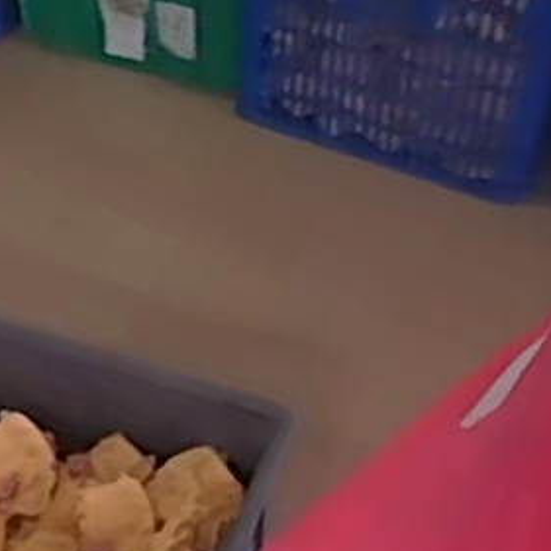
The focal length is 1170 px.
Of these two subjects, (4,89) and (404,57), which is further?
(4,89)

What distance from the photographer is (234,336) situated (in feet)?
4.971

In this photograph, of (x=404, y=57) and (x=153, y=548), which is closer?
(x=153, y=548)

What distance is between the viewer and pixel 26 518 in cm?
113.2

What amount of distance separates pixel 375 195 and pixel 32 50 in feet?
1.981

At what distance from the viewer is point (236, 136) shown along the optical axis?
1.856 meters

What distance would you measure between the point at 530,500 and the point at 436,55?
1.417 meters

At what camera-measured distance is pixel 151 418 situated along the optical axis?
122.2 centimetres

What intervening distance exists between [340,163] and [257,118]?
0.481 ft

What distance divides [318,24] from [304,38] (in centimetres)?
3.2

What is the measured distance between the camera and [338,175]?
1.806 meters

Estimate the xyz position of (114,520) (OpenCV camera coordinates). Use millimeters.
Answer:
(-150, 227, 1099)

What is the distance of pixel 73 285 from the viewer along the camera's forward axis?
5.118 feet

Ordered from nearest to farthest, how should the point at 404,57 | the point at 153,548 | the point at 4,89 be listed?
1. the point at 153,548
2. the point at 404,57
3. the point at 4,89

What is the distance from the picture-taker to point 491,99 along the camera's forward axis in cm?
162.4

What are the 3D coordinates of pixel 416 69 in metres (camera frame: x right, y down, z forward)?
(0.194, -0.286, 1.626)

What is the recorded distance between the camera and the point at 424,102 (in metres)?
1.659

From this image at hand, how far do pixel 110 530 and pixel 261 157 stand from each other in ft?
2.849

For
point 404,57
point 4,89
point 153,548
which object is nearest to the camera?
point 153,548

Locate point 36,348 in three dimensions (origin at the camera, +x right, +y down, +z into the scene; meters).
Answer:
(-0.245, 0.075, 1.191)

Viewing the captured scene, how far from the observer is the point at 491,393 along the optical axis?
0.274 metres

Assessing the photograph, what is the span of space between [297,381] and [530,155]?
0.479 meters
